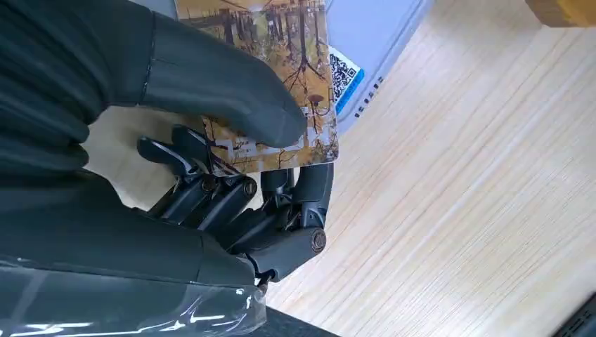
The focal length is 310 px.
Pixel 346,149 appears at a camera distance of 8.3 inches.
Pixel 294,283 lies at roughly 9.6 inches from the camera.
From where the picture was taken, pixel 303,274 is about 9.5 inches away.
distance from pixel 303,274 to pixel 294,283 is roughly 0.4 inches
